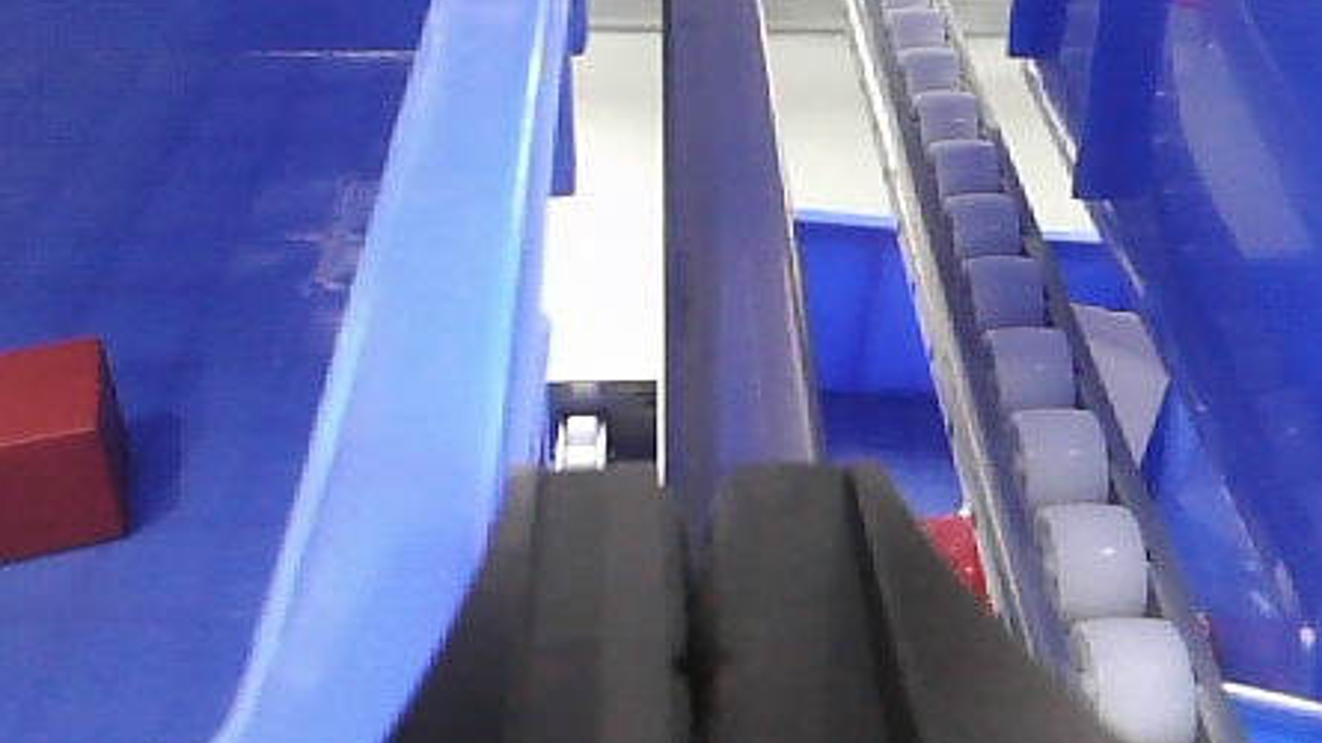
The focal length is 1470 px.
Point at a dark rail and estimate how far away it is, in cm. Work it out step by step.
Pixel: (726, 218)
Opposite edges: (663, 206), (784, 194)
Span in pixels = √((784 − 663)² + (206 − 194)²) = 122 px
Physical span ≈ 3.8 cm
Distance = focal length × physical span / span in pixels = 1470 × 3.8 / 122 = 45.8 cm
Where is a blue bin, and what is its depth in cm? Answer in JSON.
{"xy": [438, 248], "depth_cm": 16.3}
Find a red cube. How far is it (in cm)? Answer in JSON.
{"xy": [31, 447], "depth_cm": 32.9}
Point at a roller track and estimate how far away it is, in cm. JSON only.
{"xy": [1002, 307], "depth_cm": 45.9}
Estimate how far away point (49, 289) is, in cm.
43.5
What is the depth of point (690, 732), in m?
0.081
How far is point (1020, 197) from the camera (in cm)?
51.4
